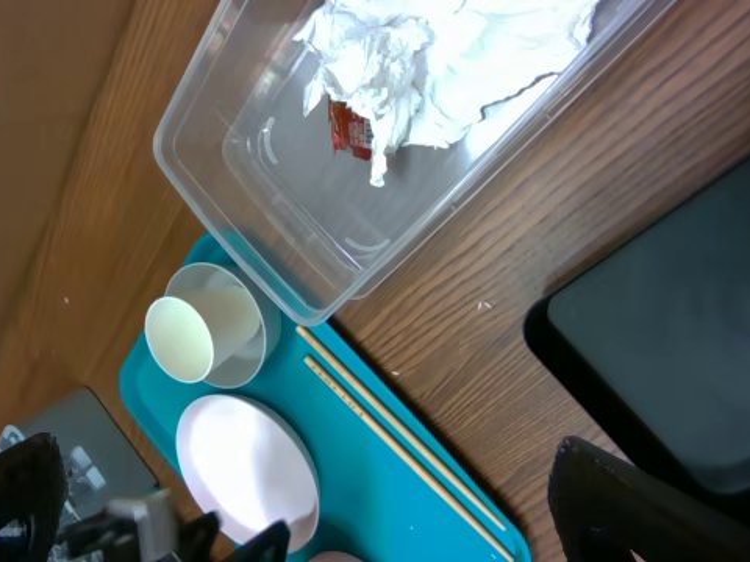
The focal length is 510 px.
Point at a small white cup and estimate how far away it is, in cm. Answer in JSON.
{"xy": [203, 322], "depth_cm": 41.0}
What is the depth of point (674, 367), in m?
0.324
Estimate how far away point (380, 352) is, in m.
0.438
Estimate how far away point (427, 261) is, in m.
0.397
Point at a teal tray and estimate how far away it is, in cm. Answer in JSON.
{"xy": [388, 520], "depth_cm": 47.3}
